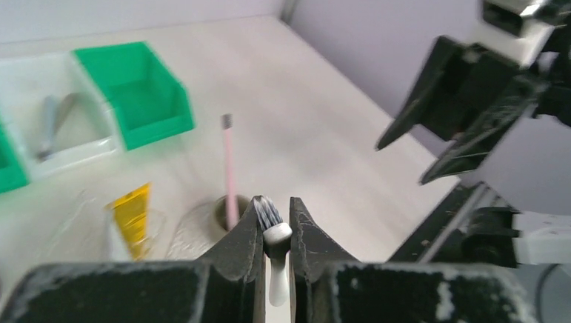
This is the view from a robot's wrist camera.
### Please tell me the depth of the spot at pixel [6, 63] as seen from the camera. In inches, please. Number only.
17.3

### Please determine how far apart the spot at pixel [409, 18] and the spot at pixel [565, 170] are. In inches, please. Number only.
18.2

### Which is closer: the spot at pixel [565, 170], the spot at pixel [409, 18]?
spot at pixel [565, 170]

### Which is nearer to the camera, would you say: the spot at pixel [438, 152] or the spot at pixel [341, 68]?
spot at pixel [438, 152]

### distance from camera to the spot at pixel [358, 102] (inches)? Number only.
31.8

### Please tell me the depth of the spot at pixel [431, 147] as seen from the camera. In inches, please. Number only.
32.1

